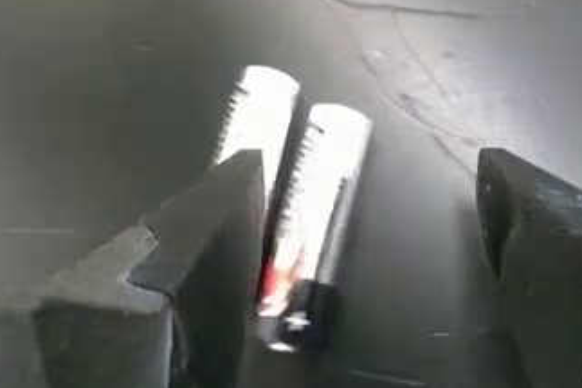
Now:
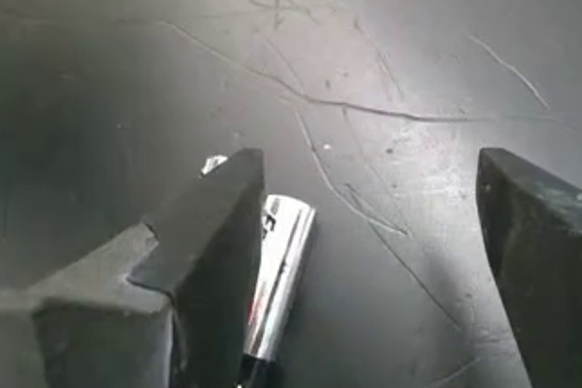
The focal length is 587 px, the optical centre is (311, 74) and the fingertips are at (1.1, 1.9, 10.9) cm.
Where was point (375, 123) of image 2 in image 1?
[430, 25]
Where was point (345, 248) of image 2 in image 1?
[403, 160]
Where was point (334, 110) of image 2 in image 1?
[382, 15]
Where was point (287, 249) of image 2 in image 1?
[346, 164]
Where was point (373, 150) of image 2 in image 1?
[430, 54]
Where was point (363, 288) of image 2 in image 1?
[426, 201]
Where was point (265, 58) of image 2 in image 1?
out of view
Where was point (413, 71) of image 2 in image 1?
out of view
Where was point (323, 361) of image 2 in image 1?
[379, 286]
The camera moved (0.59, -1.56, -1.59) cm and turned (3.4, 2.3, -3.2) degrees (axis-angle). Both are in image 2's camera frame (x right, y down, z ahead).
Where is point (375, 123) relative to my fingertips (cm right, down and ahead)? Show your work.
Same point in image 1: (430, 25)
Lens distortion: small
Corrected for the turn = (430, 25) rotated by (-3.4, -2.3, 3.2) degrees = (407, 66)
Parallax in y = 66 - 123 = -57 px
Pixels from centre = 66 - 74 = -8 px
Depth = (focal length · move down - pixels from centre · move ahead) / parallax = (587 · (-1.56) - (-8) · (-1.59)) / (-57) = (-915.72 - 12.72) / (-57) = -928.44 / (-57) = 16.3 cm
Right of the camera = (x - centre x) · depth / focal length = (375 - 311) · 16.3 / 587 = 1.8 cm
Down from the camera = (y - centre y) · depth / focal length = (123 - 74) · 16.3 / 587 = 1.4 cm
From the fingertips = (right, down, depth) - fingertips = (1.8, 1.4, 16.3) - (1.1, 1.9, 10.9) = (0.7, -0.5, 5.4) cm
Between the fingers? no
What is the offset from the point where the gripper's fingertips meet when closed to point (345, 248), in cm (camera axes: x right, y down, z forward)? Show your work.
Same point in image 1: (403, 160)
Lens distortion: small
Corrected for the turn = (403, 160) rotated by (-3.4, -2.3, 3.2) degrees = (374, 200)
Parallax in y = 200 - 248 = -48 px
Pixels from centre = 200 - 74 = 126 px
Depth = (focal length · move down - pixels from centre · move ahead) / parallax = (587 · (-1.56) - 126 · (-1.59)) / (-48) = (-915.72 - (-200.34)) / (-48) = -715.38 / (-48) = 14.9 cm
Right of the camera = (x - centre x) · depth / focal length = (345 - 311) · 14.9 / 587 = 0.9 cm
Down from the camera = (y - centre y) · depth / focal length = (248 - 74) · 14.9 / 587 = 4.4 cm
From the fingertips = (right, down, depth) - fingertips = (0.9, 4.4, 14.9) - (1.1, 1.9, 10.9) = (-0.2, 2.5, 4.0) cm
Between the fingers? no
